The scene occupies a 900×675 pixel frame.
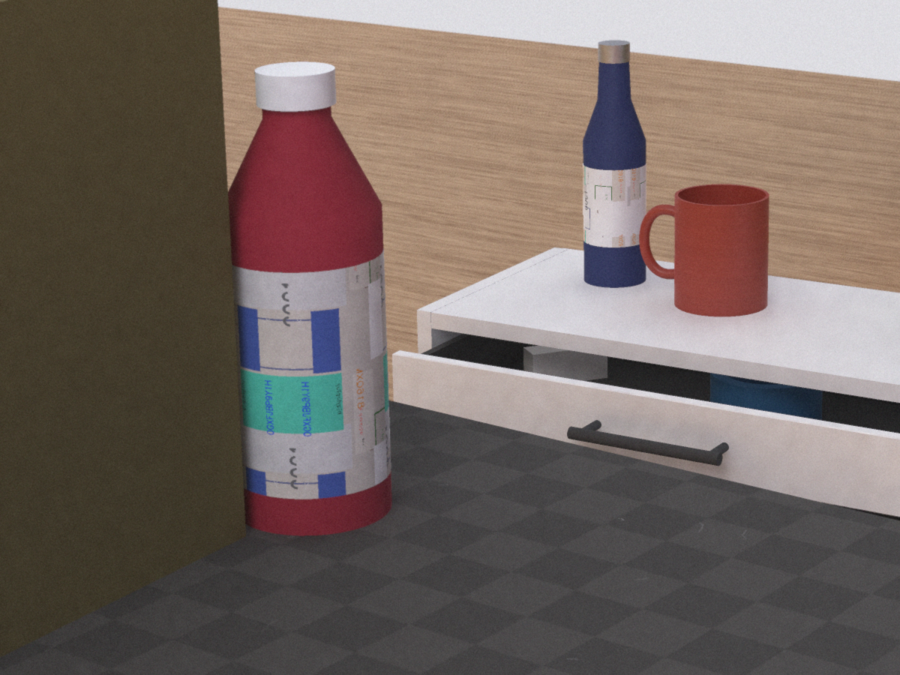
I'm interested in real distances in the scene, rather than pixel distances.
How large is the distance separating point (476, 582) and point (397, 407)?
0.204m

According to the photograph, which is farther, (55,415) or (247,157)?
(247,157)

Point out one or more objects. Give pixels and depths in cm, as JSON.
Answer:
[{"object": "bottle", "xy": [309, 316], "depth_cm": 87.7}]

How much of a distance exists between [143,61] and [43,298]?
91 millimetres

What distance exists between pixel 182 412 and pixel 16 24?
167mm

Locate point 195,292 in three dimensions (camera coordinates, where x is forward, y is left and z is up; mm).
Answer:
(857, 93, 16)

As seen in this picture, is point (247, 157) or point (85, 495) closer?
point (85, 495)

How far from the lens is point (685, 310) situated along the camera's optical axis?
2.170 meters

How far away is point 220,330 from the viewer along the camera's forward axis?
87.2 centimetres

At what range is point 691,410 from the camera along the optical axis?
77.72 inches

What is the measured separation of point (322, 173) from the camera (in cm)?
87.2

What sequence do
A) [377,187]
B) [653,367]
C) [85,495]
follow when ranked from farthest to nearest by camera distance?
1. [377,187]
2. [653,367]
3. [85,495]

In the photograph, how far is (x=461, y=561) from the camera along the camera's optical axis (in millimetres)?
873

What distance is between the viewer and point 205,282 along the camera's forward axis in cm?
86.0

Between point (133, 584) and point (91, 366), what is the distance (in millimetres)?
88

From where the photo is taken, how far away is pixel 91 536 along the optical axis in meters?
0.830

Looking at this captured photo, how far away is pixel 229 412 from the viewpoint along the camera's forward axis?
883mm

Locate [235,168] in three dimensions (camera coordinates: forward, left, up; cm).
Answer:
(482.4, 44.0, 34.6)
